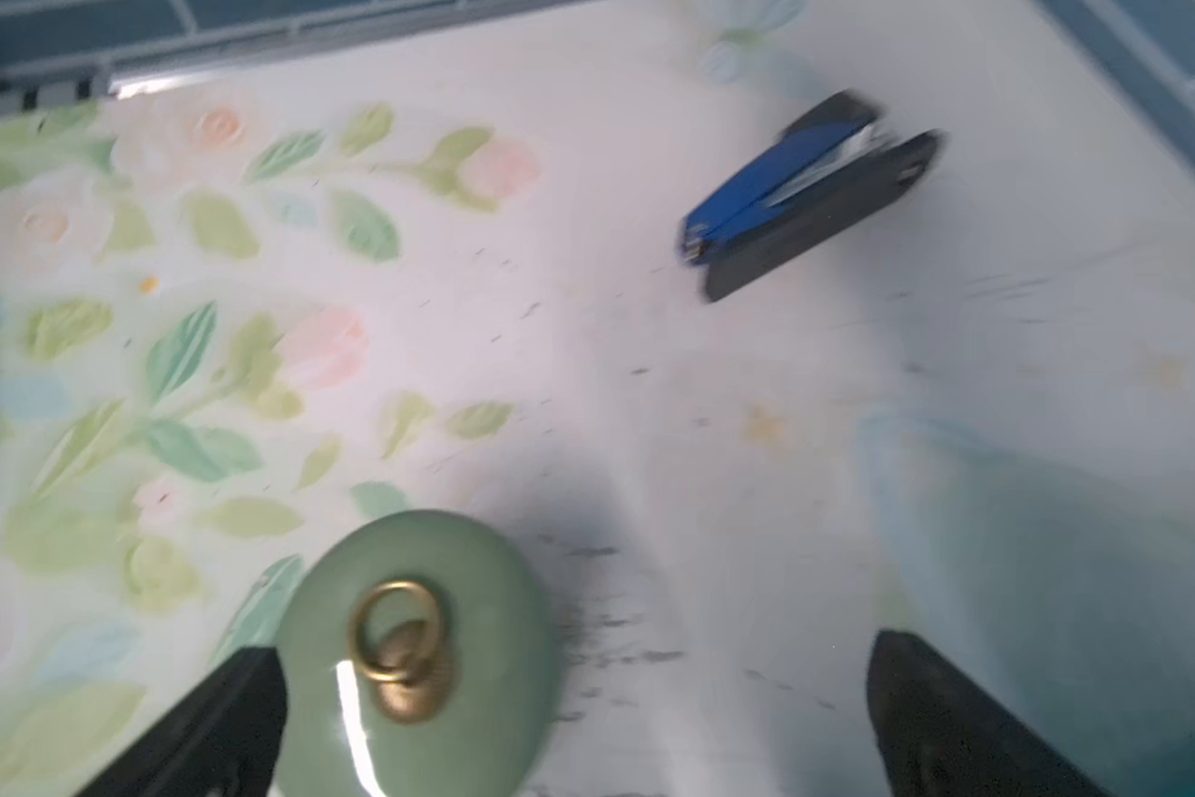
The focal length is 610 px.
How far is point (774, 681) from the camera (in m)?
0.243
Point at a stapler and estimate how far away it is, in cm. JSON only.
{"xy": [838, 168], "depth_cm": 31.8}
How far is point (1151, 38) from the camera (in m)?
0.455
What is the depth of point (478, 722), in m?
0.158
